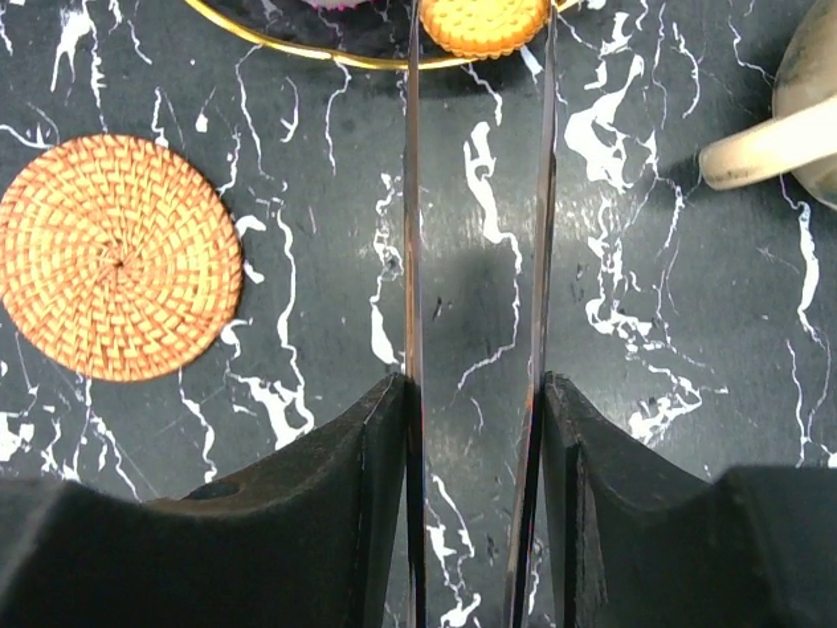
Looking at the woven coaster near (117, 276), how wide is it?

10.7 centimeters.

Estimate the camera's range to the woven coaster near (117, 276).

25.0 centimeters.

